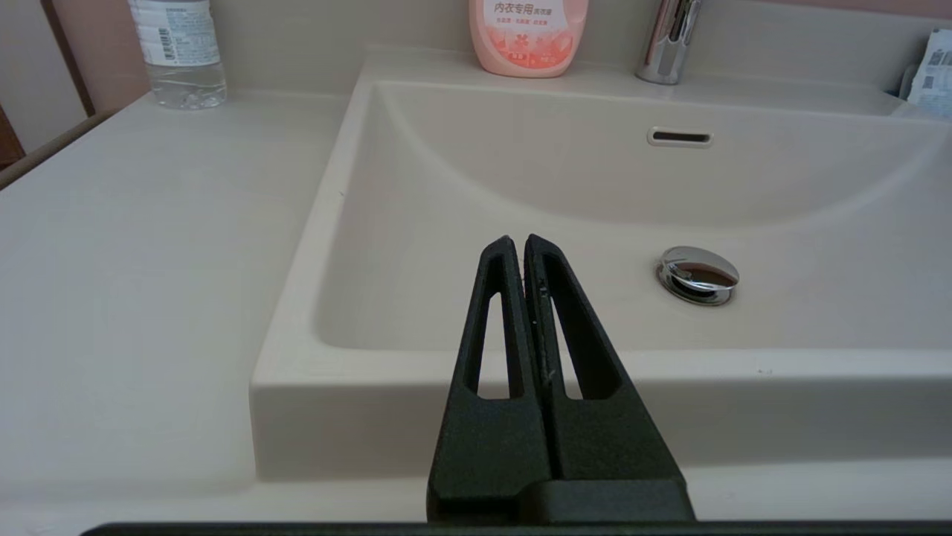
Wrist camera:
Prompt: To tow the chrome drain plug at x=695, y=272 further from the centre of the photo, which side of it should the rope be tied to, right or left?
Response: Right.

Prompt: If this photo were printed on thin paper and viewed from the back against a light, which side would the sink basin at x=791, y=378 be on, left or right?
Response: Left.

